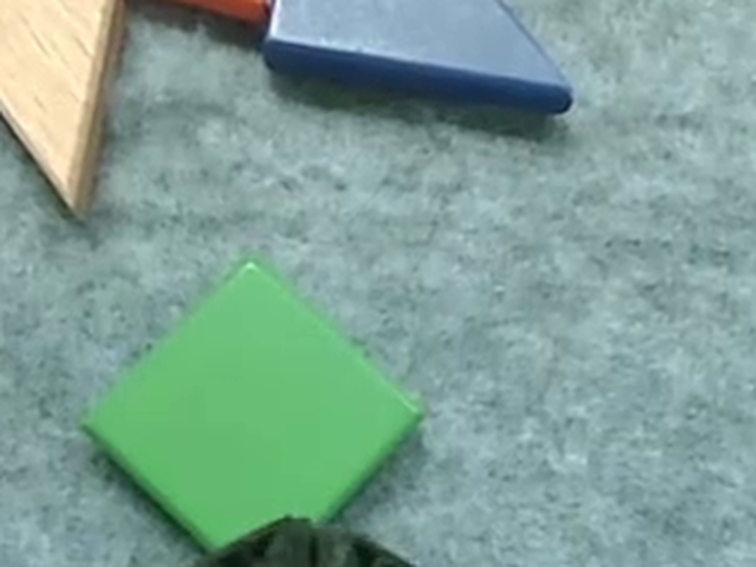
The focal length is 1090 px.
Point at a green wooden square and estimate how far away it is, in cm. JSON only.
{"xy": [253, 405], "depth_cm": 15.7}
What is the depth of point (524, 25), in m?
0.169
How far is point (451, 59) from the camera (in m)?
0.167
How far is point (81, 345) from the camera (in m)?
0.167
